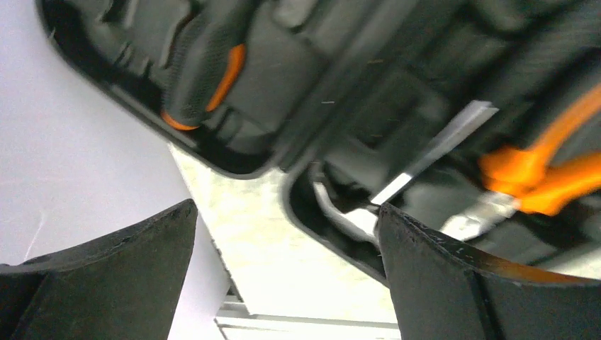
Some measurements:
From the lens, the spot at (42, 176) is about 169 millimetres away.
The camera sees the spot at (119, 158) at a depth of 212 millimetres.
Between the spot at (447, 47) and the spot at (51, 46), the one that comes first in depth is the spot at (447, 47).
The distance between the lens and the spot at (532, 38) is 123 millimetres.
